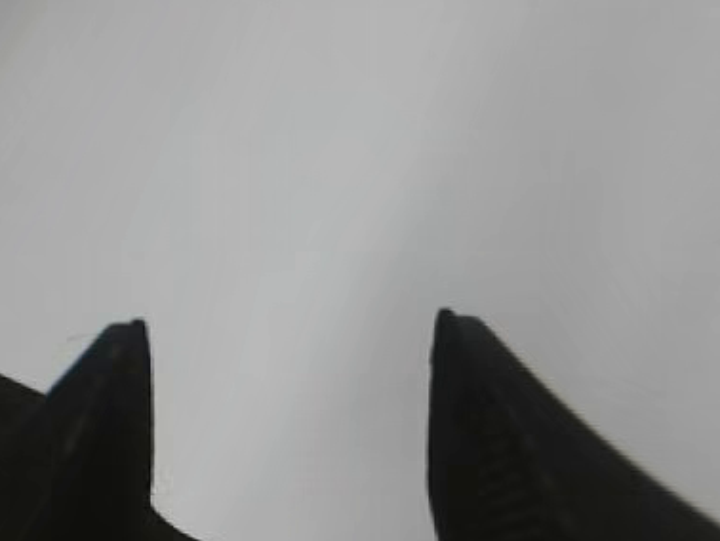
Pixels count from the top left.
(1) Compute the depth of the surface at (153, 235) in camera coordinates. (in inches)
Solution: 16.5 in
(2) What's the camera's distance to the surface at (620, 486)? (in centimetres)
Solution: 8.4 cm
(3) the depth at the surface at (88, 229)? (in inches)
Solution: 16.4 in
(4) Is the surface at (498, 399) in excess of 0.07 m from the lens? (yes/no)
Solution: yes
